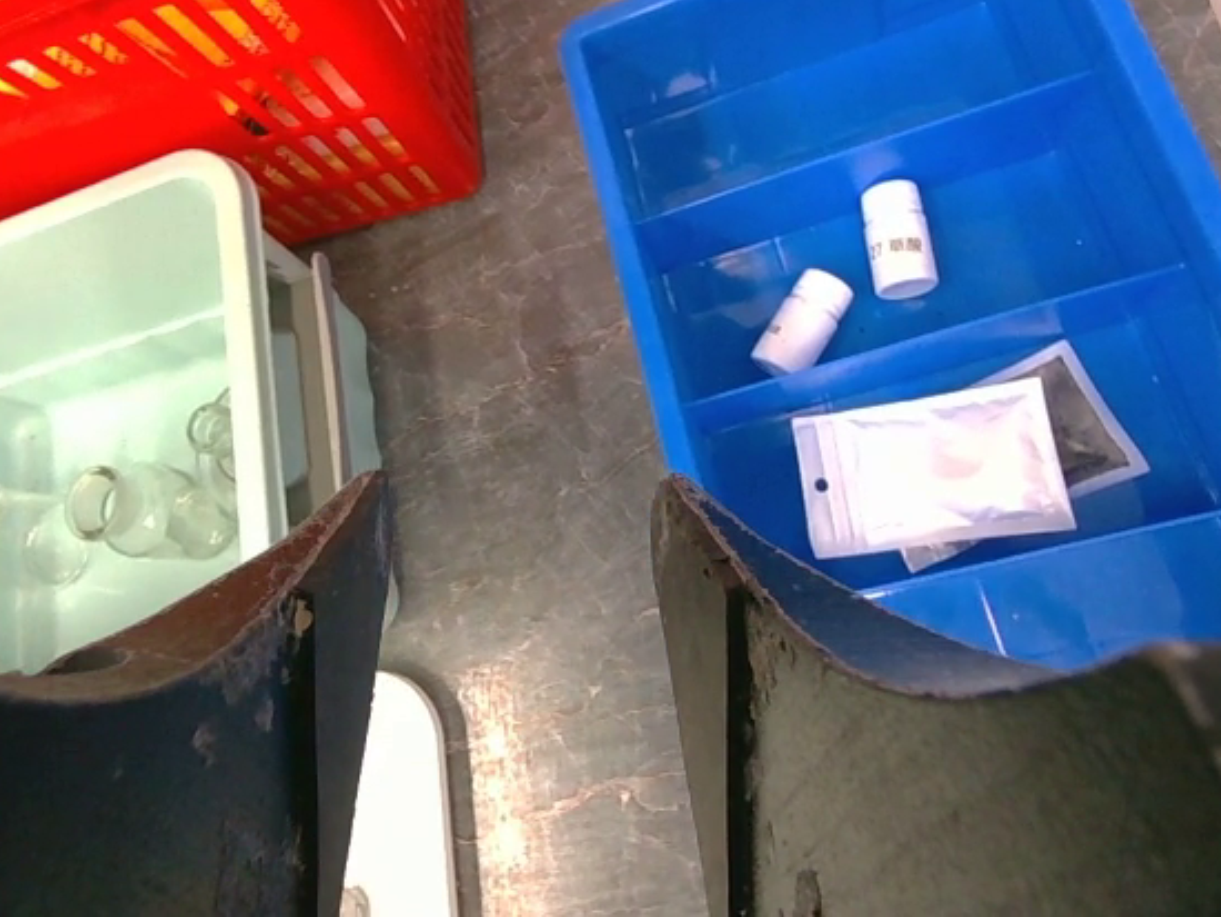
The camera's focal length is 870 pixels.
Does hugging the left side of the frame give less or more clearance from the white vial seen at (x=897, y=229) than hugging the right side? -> more
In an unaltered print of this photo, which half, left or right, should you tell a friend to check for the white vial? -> right
